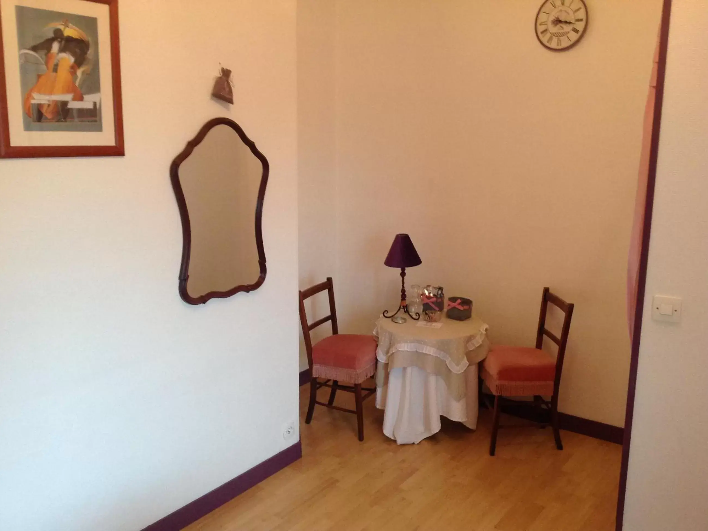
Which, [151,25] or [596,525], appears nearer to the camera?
[151,25]

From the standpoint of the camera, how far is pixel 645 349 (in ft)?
7.05

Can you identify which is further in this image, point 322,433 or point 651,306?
point 322,433

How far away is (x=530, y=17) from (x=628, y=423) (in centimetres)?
223

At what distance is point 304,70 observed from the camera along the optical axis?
12.6 ft

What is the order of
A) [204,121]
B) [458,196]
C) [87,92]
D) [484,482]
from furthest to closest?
[458,196], [484,482], [204,121], [87,92]

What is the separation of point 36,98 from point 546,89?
2536 millimetres

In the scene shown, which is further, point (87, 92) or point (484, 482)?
point (484, 482)

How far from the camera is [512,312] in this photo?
364 centimetres

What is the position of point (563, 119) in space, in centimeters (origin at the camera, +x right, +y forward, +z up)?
(114, 330, 79)

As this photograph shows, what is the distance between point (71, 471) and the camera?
2139 millimetres

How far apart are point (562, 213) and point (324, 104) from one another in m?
1.71

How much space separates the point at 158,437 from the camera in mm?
2430

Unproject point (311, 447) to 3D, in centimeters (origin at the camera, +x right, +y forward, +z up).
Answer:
(-23, 329, -99)

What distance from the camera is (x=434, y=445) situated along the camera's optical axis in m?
3.33

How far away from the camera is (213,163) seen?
2487 millimetres

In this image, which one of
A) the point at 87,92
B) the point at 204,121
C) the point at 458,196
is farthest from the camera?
the point at 458,196

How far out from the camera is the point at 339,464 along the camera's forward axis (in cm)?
313

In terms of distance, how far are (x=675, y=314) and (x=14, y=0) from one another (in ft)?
7.63

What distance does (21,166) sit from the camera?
1.89 meters

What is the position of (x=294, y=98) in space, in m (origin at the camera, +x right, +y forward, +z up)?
(-0.28, 2.87, 0.79)

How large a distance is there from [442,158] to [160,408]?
226 centimetres

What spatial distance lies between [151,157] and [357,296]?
2.23m
